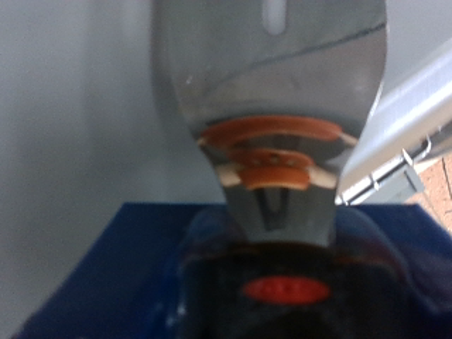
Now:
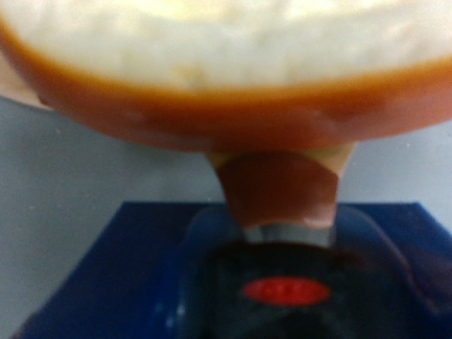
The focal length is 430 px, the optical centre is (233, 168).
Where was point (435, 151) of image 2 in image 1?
out of view
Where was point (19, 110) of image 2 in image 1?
out of view
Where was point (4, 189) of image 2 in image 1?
out of view
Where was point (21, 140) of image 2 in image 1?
out of view
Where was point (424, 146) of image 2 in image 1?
out of view
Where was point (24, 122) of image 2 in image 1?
out of view
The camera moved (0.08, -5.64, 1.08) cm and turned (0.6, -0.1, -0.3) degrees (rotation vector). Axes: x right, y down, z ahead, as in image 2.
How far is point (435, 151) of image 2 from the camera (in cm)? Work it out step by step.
Same point in image 1: out of view, so can't triangulate
Depth by eye ≈ 10.1 cm
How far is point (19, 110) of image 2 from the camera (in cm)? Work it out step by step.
Same point in image 1: out of view, so can't triangulate
Depth by eye ≈ 9.9 cm
